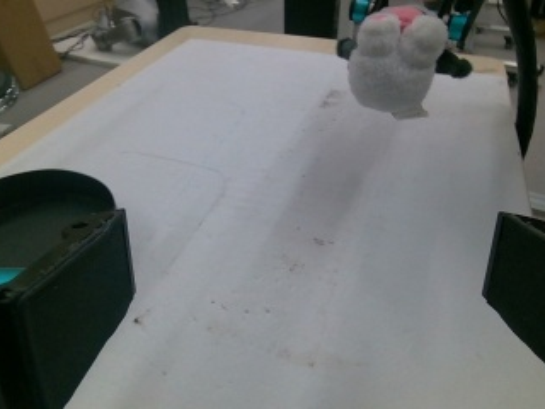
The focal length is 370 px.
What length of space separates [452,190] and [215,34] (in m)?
0.560

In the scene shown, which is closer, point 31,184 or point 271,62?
point 31,184

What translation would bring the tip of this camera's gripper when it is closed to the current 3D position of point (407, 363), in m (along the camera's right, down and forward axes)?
(0.074, 0.090, 0.112)

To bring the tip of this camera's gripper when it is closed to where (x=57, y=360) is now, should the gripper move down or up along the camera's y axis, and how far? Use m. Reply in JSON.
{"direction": "down", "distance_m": 0.018}

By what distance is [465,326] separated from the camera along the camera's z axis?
0.795 ft

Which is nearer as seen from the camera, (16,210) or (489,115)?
(16,210)

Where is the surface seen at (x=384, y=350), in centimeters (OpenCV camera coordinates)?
(7.0, 9.2, 23.2)

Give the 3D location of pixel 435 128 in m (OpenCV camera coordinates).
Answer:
(0.183, -0.085, 0.416)

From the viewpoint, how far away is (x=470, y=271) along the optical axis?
27.3cm

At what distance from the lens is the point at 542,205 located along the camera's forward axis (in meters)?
1.211

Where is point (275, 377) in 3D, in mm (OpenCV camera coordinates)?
(1, 104, 221)

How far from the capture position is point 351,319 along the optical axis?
0.248 m

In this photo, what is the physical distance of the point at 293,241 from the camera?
0.980 ft

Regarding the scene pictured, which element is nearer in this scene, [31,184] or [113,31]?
[31,184]

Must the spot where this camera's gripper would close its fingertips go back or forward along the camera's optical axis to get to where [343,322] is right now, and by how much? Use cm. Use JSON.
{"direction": "forward", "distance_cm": 13.2}

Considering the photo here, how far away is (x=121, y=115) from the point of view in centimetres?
45.5

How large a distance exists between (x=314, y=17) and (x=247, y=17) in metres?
0.934

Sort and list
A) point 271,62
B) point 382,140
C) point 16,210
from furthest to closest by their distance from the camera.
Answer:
point 271,62, point 382,140, point 16,210

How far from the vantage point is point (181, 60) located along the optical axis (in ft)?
1.880

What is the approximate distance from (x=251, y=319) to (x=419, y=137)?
0.280 metres

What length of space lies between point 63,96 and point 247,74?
1817 millimetres

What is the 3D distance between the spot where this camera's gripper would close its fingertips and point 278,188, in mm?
235

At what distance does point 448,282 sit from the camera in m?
0.268

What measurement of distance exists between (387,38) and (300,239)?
0.531 ft

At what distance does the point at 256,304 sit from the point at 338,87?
342mm

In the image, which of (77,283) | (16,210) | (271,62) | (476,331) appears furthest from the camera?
(271,62)

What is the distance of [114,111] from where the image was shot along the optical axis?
0.462 meters
